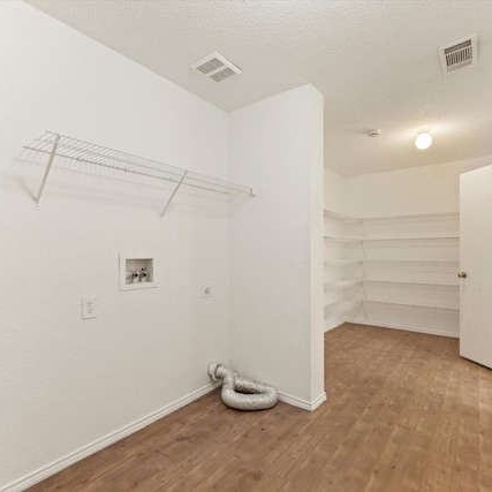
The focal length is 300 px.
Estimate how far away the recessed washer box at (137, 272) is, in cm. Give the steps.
Endpoints: (119, 272), (154, 272)
Actual span ≈ 23.6 cm
Apparent span = 154 − 119 = 35 px
Depth = focal length × actual span / apparent span = 300 × 23.6 / 35 = 202.3 cm
